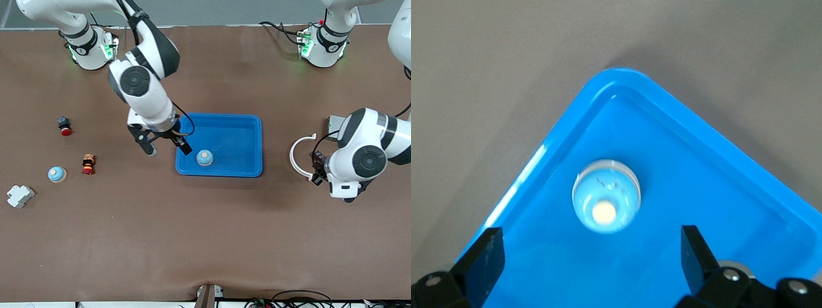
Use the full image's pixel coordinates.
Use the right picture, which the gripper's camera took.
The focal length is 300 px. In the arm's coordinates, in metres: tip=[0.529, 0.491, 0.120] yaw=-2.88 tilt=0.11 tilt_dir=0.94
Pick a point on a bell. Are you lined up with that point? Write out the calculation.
Bell: pixel (607, 197)
Where the gripper would land: (607, 170)
Gap right in the image ≈ 0.001 m
Gap up in the image ≈ -0.019 m
Image right, in the arm's axes = (cos(yaw), sin(yaw)) = (cos(-2.88), sin(-2.88)) = (-0.966, -0.259)
Image up, in the arm's axes = (-sin(yaw), cos(yaw)) = (0.259, -0.966)
Move = gap right · image right + gap up · image up = 0.001 · (-0.966, -0.259) + (-0.019) · (0.259, -0.966) = (-0.006, 0.018) m
New position = tip + move = (0.529, 0.491) + (-0.006, 0.018) = (0.523, 0.509) m
Length of the move = √((-0.006)² + 0.018²) = 0.019 m
Lined up (within 0.02 m)? 0.019 < 0.02, so yes
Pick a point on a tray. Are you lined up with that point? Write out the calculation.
Tray: pixel (711, 137)
Where the gripper would land: (607, 170)
Gap right in the image ≈ 0.087 m
Gap up in the image ≈ 0.030 m
Image right, in the arm's axes = (cos(yaw), sin(yaw)) = (cos(-2.88), sin(-2.88)) = (-0.966, -0.259)
Image up, in the arm's axes = (-sin(yaw), cos(yaw)) = (0.259, -0.966)
Move = gap right · image right + gap up · image up = 0.087 · (-0.966, -0.259) + 0.030 · (0.259, -0.966) = (-0.076, -0.052) m
New position = tip + move = (0.529, 0.491) + (-0.076, -0.052) = (0.453, 0.439) m
Length of the move = √((-0.076)² + (-0.052)²) = 0.092 m
Lined up (within 0.02 m)? 0.092 ≥ 0.02, so no
